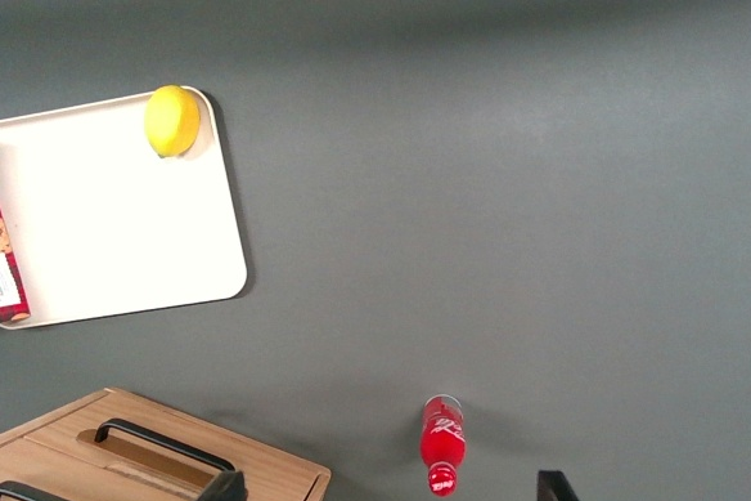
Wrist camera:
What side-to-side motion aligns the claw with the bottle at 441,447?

34 millimeters right.

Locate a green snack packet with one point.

I can't answer that: there isn't a green snack packet in the photo.

